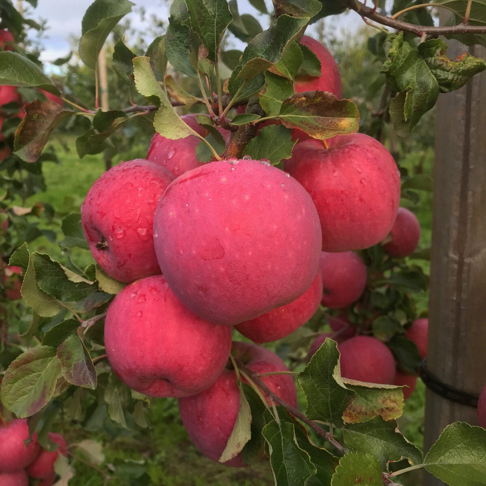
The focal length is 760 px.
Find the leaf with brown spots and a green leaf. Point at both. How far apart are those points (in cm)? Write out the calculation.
Leaf with brown spots: pixel (320, 114), depth ≈ 41.2 cm
Green leaf: pixel (325, 385), depth ≈ 39.8 cm
Offset in the image plane ≈ 14.4 cm
Depth offset = 41.2 - 39.8 = 1.4 cm
Total distance = √(offset in the image plane² + depth offset²) = √(14.4² + 1.4²) = 14.5 cm
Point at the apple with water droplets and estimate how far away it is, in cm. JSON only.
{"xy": [236, 240], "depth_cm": 37.7}
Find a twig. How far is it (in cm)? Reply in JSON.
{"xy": [289, 407], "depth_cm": 43.6}
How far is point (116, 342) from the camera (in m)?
0.423
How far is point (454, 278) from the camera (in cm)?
52.5
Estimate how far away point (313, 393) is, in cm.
39.8
